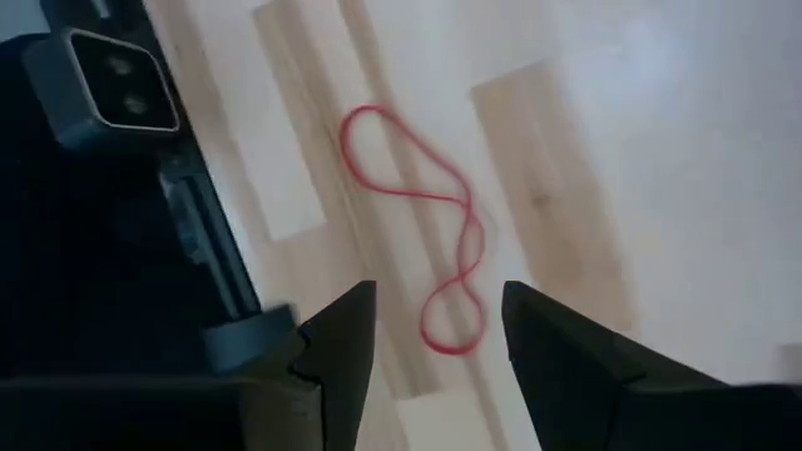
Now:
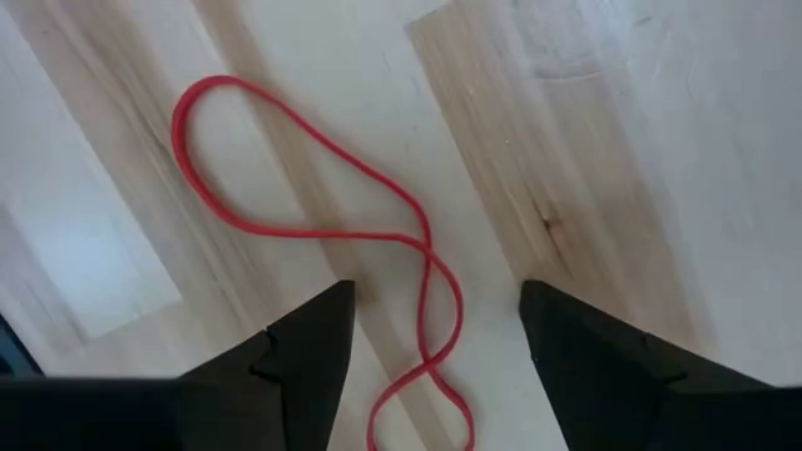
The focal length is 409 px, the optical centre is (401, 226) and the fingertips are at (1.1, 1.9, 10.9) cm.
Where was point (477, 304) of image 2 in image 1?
[492, 244]
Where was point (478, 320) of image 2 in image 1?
[492, 253]
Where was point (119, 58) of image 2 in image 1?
[319, 92]
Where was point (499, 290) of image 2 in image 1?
[508, 236]
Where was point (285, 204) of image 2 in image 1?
[393, 177]
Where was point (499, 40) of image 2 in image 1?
[518, 101]
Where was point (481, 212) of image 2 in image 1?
[500, 191]
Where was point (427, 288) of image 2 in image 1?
[465, 231]
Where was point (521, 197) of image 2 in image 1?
[523, 185]
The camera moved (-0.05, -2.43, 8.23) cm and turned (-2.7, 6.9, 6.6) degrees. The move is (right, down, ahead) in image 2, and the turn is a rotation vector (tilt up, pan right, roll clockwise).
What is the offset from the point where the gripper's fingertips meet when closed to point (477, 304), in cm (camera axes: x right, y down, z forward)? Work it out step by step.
Same point in image 1: (492, 244)
Lens distortion: small
Corrected for the turn = (492, 244) rotated by (2.7, -6.9, -6.6) degrees = (442, 217)
Shift in y = 217 − 304 = -87 px
Pixels from centre = 217 − 226 = -9 px
Depth = (focal length × move down − pixels from centre × move ahead) / shift = (409 × (-2.43) − (-9) × 8.23) / (-87) = (-993.87 − (-74.07)) / (-87) = -919.8 / (-87) = 10.6 cm
Right of the camera = (x − centre x) × depth / focal length = (477 − 401) × 10.6 / 409 = 2.0 cm
Down from the camera = (y − centre y) × depth / focal length = (304 − 226) × 10.6 / 409 = 2.0 cm
From the fingertips = (right, down, depth) − fingertips = (2.0, 2.0, 10.6) − (1.1, 1.9, 10.9) = (0.9, 0.1, -0.3) cm
Between the fingers? yes
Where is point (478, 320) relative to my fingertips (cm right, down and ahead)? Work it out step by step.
Same point in image 1: (492, 253)
Lens distortion: small
Corrected for the turn = (492, 253) rotated by (2.7, -6.9, -6.6) degrees = (443, 226)
Shift in y = 226 − 320 = -94 px
Pixels from centre = 226 − 226 = 0 px
Depth = (focal length × move down − pixels from centre × move ahead) / shift = (409 × (-2.43) − 0 × 8.23) / (-94) = (-993.87 − 0) / (-94) = -993.87 / (-94) = 10.6 cm
Right of the camera = (x − centre x) × depth / focal length = (478 − 401) × 10.6 / 409 = 2.0 cm
Down from the camera = (y − centre y) × depth / focal length = (320 − 226) × 10.6 / 409 = 2.4 cm
From the fingertips = (right, down, depth) − fingertips = (2.0, 2.4, 10.6) − (1.1, 1.9, 10.9) = (0.9, 0.5, -0.3) cm
Between the fingers? yes
